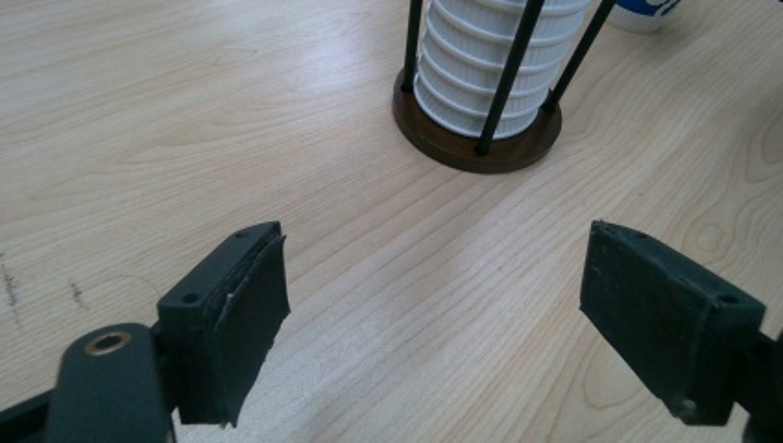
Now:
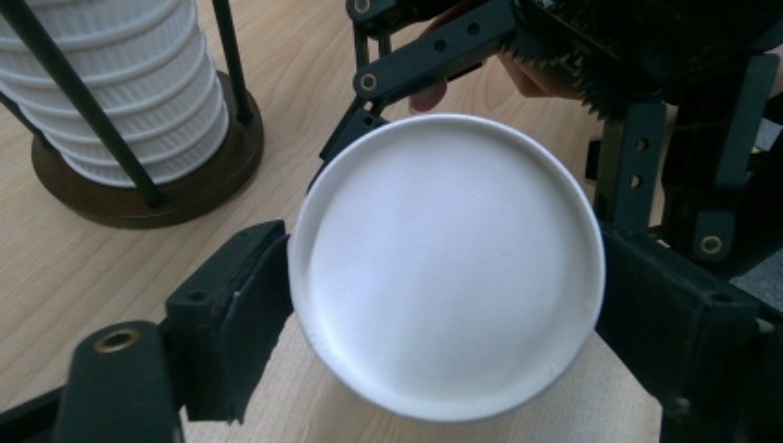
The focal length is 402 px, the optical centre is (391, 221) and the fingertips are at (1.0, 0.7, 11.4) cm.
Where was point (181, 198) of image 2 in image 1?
[498, 154]
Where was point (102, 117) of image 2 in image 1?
[514, 67]
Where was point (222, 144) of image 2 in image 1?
[531, 124]
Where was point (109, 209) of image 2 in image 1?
[445, 144]
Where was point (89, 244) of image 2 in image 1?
[420, 168]
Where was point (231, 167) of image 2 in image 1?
[536, 143]
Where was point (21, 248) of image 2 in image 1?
[375, 155]
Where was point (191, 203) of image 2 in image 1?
[504, 160]
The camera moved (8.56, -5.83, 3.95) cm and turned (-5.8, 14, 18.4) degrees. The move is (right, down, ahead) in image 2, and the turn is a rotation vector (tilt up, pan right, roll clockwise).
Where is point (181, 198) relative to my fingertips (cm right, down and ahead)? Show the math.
Match in image 1: (498, 154)
Lens distortion: small
Corrected for the turn = (498, 154) rotated by (5.8, -14, -18.4) degrees = (368, 99)
Parallax in x = 368 - 181 = 187 px
Pixels from centre = 368 - 391 = -23 px
Depth = (focal length * move right - pixels from centre * move ahead) / parallax = (402 * 8.56 - (-23) * 3.95) / 187 = (3441.12 - (-90.85)) / 187 = 3531.97 / 187 = 18.9 cm
Right of the camera = (x - centre x) * depth / focal length = (181 - 391) * 18.9 / 402 = -9.9 cm
Down from the camera = (y - centre y) * depth / focal length = (198 - 221) * 18.9 / 402 = -1.1 cm
Offset = (right, down, depth) - fingertips = (-9.9, -1.1, 18.9) - (1.0, 0.7, 11.4) = (-10.9, -1.8, 7.5) cm
Between the fingers? no
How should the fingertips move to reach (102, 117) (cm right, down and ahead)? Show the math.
Match in image 1: (514, 67)
Lens distortion: small
Corrected for the turn = (514, 67) rotated by (5.8, -14, -18.4) degrees = (355, 8)
Parallax in x = 355 - 102 = 253 px
Pixels from centre = 355 - 391 = -36 px
Depth = (focal length * move right - pixels from centre * move ahead) / parallax = (402 * 8.56 - (-36) * 3.95) / 253 = (3441.12 - (-142.2)) / 253 = 3583.32 / 253 = 14.2 cm
Right of the camera = (x - centre x) * depth / focal length = (102 - 391) * 14.2 / 402 = -10.2 cm
Down from the camera = (y - centre y) * depth / focal length = (117 - 221) * 14.2 / 402 = -3.7 cm
Offset = (right, down, depth) - fingertips = (-10.2, -3.7, 14.2) - (1.0, 0.7, 11.4) = (-11.2, -4.4, 2.8) cm
Between the fingers? no
